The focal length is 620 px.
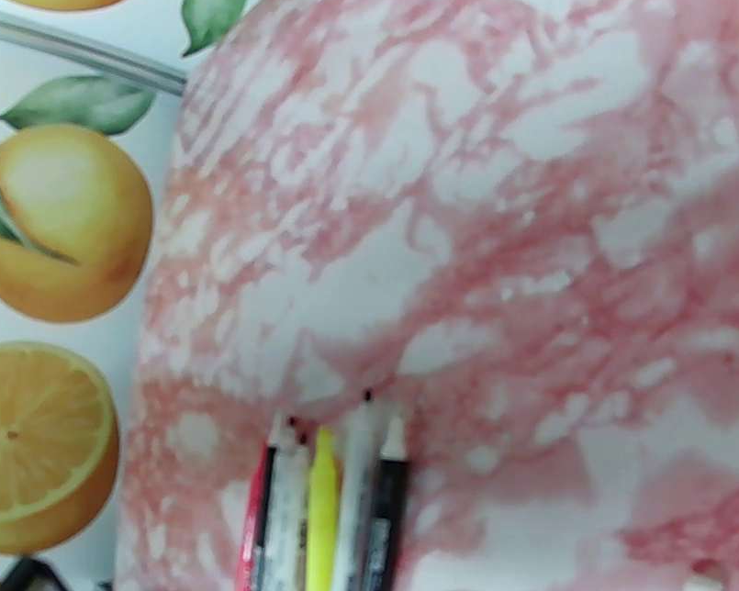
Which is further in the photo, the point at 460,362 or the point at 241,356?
the point at 241,356

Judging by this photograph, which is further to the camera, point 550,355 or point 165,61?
point 165,61

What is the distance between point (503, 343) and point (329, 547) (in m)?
0.151

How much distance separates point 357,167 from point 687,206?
0.234 m

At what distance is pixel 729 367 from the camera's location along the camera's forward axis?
0.186 metres

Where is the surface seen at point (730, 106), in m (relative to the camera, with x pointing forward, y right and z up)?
(0.201, 0.145, 0.076)

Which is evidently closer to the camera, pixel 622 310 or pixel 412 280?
pixel 622 310

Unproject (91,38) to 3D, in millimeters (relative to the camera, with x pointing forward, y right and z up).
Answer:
(747, -385, 374)

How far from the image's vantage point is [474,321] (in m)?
0.291

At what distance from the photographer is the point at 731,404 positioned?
182 millimetres

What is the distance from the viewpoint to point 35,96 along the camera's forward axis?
72.6 centimetres

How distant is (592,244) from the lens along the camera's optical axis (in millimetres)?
246

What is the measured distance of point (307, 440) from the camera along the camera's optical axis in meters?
0.373

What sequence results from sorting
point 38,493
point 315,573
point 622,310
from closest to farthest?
1. point 622,310
2. point 315,573
3. point 38,493

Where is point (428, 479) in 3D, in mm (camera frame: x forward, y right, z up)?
(289, 29, -89)

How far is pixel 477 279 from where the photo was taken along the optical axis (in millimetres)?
295

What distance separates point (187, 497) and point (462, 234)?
34.2 centimetres

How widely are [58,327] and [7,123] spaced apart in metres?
0.292

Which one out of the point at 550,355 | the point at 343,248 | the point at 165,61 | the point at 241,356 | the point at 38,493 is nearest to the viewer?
the point at 550,355

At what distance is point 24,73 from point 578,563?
865 millimetres

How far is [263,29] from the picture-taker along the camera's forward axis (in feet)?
2.000

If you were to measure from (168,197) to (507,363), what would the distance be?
22.34 inches

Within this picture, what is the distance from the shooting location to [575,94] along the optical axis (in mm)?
268
